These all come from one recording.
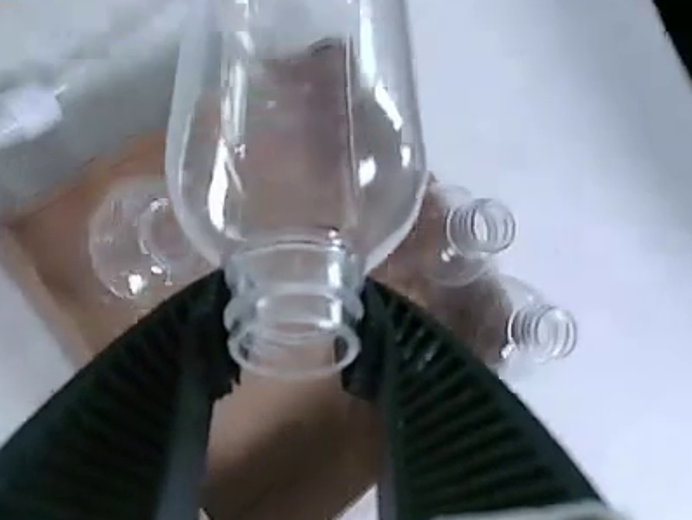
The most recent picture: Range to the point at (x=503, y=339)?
28.0 cm
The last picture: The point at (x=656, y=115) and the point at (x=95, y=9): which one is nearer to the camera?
The point at (x=95, y=9)
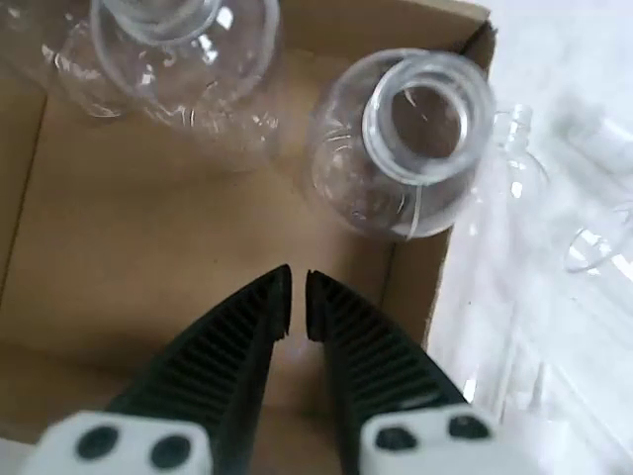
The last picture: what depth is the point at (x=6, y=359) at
16.8 cm
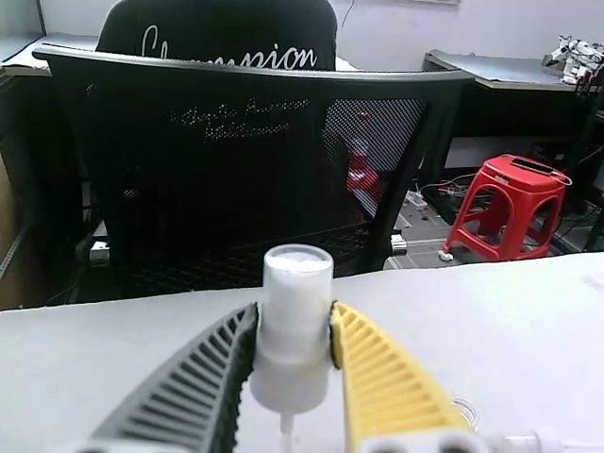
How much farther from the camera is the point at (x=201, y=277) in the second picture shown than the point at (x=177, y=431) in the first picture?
8.5 cm
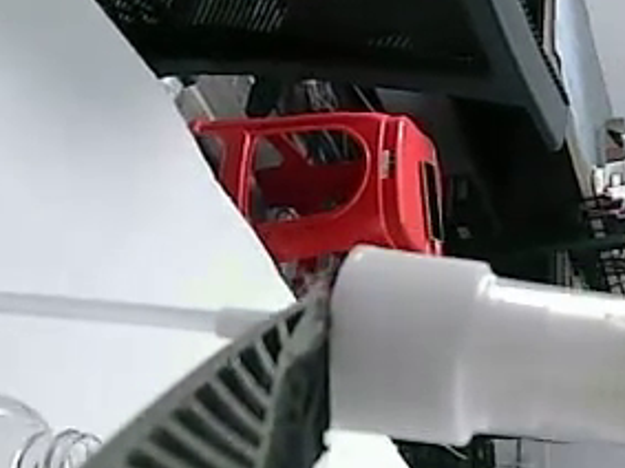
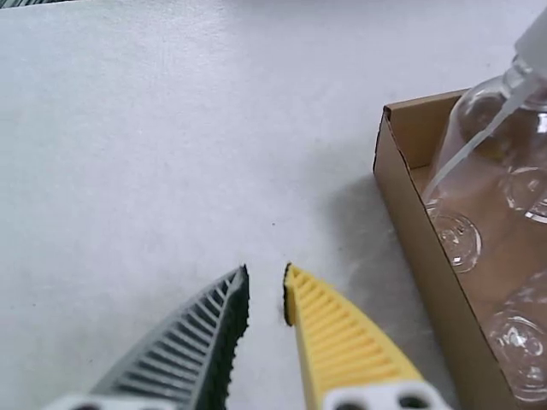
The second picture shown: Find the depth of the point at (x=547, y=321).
18.9 cm
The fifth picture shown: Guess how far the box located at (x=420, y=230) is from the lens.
17.0 cm
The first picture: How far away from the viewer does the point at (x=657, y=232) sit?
42.1 cm
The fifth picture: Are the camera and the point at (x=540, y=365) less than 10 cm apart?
Nope
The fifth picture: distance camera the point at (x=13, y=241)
22.1 cm
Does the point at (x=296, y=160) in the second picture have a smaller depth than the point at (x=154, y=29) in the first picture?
Yep
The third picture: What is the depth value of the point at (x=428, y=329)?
41.9 cm
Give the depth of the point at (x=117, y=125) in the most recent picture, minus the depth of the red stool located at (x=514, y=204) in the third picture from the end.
-138.4 cm
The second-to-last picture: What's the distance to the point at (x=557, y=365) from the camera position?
11.8 cm
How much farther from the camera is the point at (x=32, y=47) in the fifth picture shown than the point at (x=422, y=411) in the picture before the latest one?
20.4 cm
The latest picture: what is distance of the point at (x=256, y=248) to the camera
20.6 cm
